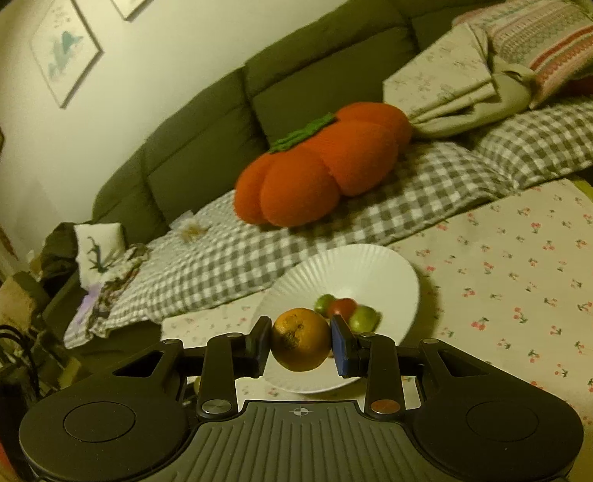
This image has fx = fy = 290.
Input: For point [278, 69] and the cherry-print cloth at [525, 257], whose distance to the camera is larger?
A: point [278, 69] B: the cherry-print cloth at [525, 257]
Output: A
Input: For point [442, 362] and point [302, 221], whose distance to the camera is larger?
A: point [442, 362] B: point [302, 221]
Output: B
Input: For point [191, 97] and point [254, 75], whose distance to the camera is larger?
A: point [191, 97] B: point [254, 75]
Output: A
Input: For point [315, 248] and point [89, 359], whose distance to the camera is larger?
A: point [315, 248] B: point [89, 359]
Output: B
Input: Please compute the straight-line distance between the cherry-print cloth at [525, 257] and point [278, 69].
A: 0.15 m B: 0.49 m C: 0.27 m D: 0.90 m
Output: D
